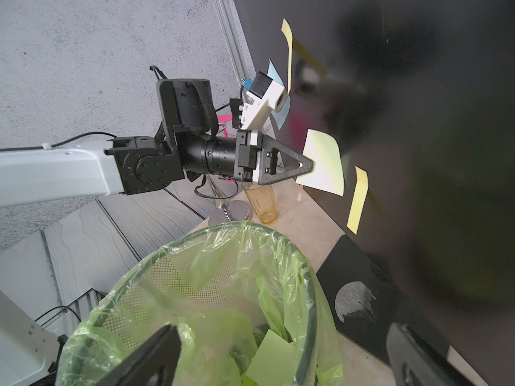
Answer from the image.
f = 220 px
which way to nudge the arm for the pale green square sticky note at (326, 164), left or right right
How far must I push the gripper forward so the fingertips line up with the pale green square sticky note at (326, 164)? 21.9 cm
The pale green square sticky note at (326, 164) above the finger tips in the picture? yes
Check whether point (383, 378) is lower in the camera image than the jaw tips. yes
